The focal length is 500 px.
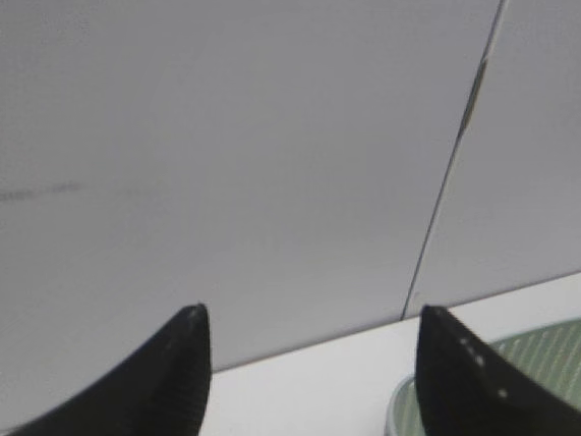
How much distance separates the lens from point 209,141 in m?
0.258

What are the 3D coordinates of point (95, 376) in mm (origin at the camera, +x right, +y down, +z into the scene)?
(-125, 101, 328)

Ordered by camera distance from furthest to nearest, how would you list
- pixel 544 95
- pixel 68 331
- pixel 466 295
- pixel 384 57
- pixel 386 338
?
pixel 466 295, pixel 386 338, pixel 544 95, pixel 68 331, pixel 384 57

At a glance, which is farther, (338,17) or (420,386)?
(338,17)

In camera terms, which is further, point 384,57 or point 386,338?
point 386,338

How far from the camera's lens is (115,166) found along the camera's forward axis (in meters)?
0.247

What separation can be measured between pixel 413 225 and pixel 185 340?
0.285 metres

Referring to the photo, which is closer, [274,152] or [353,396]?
[274,152]

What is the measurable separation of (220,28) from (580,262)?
433mm

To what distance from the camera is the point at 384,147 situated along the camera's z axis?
1.002 ft

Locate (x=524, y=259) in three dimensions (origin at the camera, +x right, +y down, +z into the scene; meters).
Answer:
(0.209, 0.037, 0.447)

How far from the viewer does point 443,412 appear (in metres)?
0.100

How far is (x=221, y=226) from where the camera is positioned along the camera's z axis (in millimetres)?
295

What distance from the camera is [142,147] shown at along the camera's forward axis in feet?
0.810

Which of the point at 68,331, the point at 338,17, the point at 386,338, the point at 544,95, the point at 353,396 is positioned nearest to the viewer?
the point at 338,17

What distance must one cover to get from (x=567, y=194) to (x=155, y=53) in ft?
1.144

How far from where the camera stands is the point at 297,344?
1.294 ft

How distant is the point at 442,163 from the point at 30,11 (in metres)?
0.249

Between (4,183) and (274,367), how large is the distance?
22.9 centimetres

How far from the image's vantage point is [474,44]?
0.938ft

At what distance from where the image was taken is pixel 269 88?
0.253 m

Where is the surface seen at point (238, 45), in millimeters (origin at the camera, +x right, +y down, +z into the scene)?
(-24, -81, 234)

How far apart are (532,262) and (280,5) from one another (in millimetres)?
346
